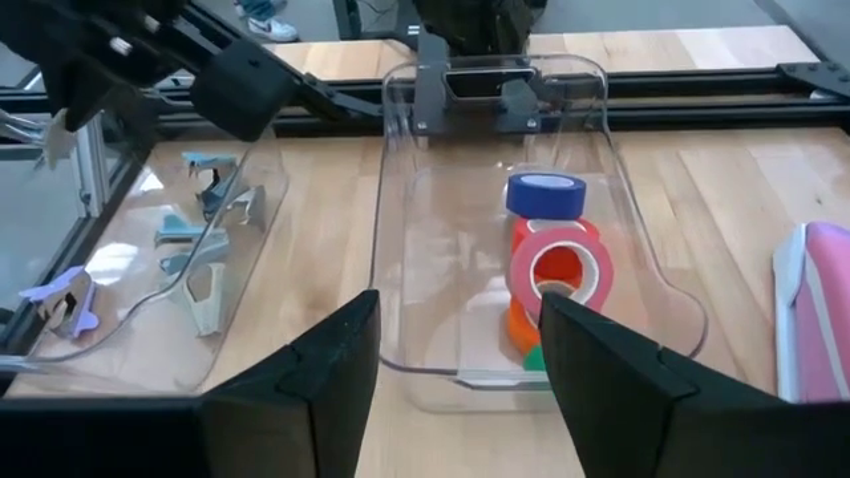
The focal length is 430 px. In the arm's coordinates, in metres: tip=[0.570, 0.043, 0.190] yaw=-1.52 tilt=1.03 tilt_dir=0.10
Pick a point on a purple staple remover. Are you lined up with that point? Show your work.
Purple staple remover: at (69, 287)
Going straight down, the gripper lands at: (464, 467)
Error right in the picture ~ -0.290 m
Error up in the picture ~ 0.117 m
Picture right, in the arm's axes = (cos(yaw), sin(yaw)) = (cos(-1.52), sin(-1.52)) = (0.051, -0.999)
Picture up, in the arm's axes = (-sin(yaw), cos(yaw)) = (0.999, 0.051)
Move = error right * picture right + error up * picture up = -0.290 * (0.051, -0.999) + 0.117 * (0.999, 0.051) = (0.102, 0.296) m
Goal = tip + move = (0.570, 0.043) + (0.102, 0.296) = (0.672, 0.339) m
Distance to move = sqrt(0.102**2 + 0.296**2) = 0.313 m
Lined up (within 0.02 m)? 0.313 >= 0.02, so no
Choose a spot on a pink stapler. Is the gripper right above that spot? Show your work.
Pink stapler: at (813, 254)
Going straight down, the gripper lands at: (464, 467)
Error right in the picture ~ 0.242 m
Error up in the picture ~ 0.119 m
Picture right, in the arm's axes = (cos(yaw), sin(yaw)) = (cos(-1.52), sin(-1.52)) = (0.051, -0.999)
Picture up, in the arm's axes = (-sin(yaw), cos(yaw)) = (0.999, 0.051)
Move = error right * picture right + error up * picture up = 0.242 * (0.051, -0.999) + 0.119 * (0.999, 0.051) = (0.131, -0.236) m
Goal = tip + move = (0.570, 0.043) + (0.131, -0.236) = (0.701, -0.193) m
Distance to move = sqrt(0.131**2 + (-0.236)**2) = 0.270 m
Lined up (within 0.02 m)? 0.270 >= 0.02, so no
